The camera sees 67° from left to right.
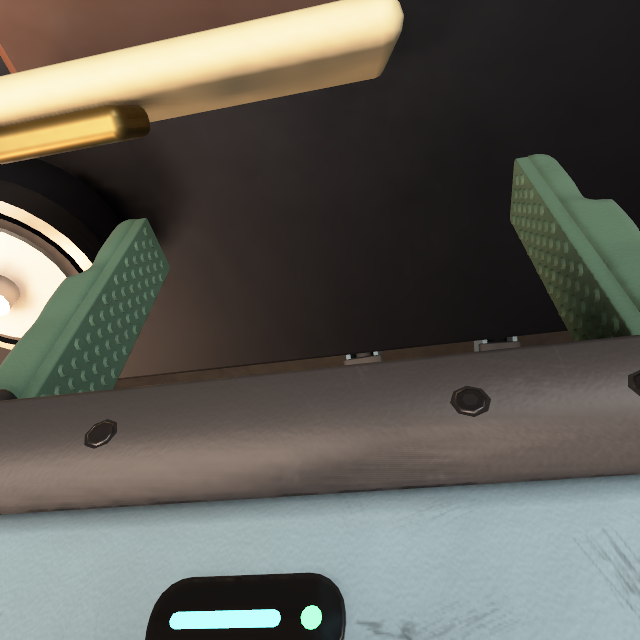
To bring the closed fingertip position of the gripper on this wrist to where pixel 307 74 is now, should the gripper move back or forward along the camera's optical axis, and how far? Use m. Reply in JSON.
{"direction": "back", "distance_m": 0.019}

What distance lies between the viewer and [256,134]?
29.5 cm

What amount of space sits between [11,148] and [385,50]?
91 mm

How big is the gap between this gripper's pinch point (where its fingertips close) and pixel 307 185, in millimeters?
179

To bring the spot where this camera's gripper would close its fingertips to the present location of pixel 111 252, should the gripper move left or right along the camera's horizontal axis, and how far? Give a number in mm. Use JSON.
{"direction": "left", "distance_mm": 61}

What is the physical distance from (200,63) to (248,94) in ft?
0.227

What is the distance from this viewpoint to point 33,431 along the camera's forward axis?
2.76 inches

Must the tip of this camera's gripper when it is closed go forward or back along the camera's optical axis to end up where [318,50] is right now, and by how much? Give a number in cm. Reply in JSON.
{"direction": "back", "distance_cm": 5.0}

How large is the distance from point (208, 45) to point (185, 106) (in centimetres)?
7.3

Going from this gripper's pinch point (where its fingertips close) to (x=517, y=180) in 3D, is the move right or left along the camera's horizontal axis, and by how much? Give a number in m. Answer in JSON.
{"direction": "right", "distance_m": 0.053}

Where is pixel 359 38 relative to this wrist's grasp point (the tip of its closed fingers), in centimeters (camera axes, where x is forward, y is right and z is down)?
(-5.2, 0.6, -2.5)

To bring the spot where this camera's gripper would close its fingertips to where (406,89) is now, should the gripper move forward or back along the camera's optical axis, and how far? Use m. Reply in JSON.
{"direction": "forward", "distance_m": 0.125}

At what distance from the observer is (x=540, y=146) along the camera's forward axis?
29.6 centimetres

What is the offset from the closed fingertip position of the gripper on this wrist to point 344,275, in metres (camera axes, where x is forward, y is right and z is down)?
(0.221, 0.017, -0.003)

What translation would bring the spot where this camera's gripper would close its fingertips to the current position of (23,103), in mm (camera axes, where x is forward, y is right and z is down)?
(-42, -69, -17)

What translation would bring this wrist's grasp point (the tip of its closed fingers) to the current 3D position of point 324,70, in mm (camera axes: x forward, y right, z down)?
(-21, -1, -35)

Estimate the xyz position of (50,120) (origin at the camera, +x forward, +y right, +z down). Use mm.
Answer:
(112, -63, -47)

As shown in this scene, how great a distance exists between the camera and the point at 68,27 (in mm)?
213

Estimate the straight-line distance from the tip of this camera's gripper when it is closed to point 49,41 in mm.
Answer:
171

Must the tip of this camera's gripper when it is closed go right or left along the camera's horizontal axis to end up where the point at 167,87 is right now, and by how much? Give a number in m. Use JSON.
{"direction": "left", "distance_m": 0.035}
